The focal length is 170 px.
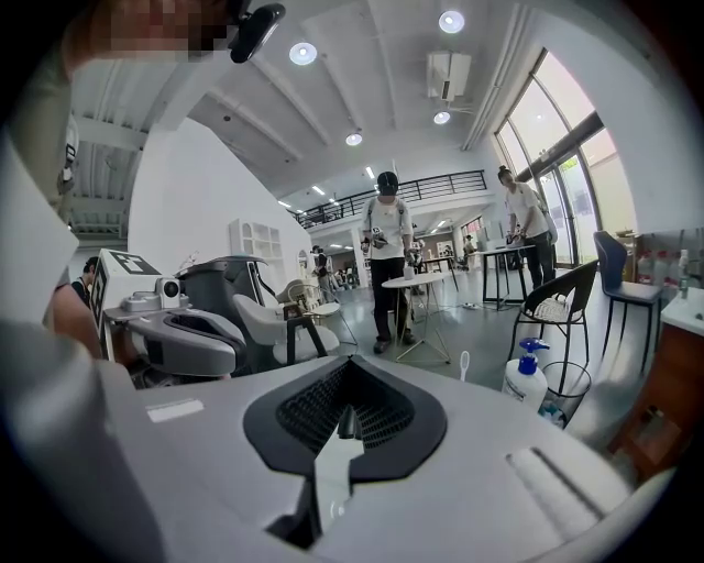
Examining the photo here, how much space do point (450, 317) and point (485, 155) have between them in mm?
6175

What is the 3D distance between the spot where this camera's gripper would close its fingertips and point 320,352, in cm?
75.1

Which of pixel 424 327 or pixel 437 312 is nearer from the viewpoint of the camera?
pixel 424 327

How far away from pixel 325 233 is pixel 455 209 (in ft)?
16.558

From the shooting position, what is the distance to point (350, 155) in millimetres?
5630

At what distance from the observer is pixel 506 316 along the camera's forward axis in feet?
4.845

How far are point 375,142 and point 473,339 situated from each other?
271.53 inches

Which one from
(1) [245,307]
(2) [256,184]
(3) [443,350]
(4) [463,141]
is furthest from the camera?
(4) [463,141]

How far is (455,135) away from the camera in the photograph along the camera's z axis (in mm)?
4487

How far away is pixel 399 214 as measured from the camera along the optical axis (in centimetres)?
147.7

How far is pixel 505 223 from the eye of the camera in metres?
4.154

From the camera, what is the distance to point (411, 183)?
5.431 meters

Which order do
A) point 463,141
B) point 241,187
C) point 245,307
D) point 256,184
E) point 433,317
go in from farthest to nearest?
point 463,141, point 256,184, point 241,187, point 433,317, point 245,307

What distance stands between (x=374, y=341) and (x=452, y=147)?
24.067 feet

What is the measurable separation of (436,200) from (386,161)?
257.7 centimetres

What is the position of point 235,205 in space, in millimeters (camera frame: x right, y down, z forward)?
(-2039, -1209, 2388)

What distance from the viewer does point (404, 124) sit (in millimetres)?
4643

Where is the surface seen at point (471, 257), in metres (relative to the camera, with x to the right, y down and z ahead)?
(4.507, -0.657, 5.592)

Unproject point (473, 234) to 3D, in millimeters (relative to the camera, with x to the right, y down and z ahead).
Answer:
(5062, -1705, 6049)

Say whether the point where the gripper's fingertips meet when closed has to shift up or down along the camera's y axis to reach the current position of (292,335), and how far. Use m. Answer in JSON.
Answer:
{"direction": "down", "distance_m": 0.228}

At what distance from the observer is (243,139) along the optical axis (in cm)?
404.1

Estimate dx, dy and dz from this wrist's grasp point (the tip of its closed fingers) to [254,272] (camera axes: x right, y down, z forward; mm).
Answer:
(-788, -75, 1106)

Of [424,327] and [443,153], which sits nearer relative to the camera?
[424,327]

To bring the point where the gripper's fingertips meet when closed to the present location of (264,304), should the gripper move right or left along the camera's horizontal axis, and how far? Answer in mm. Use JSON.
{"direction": "left", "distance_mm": 719}

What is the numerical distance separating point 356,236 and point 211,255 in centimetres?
477.1

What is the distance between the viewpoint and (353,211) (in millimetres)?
6402

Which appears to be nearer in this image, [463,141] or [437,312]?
[437,312]
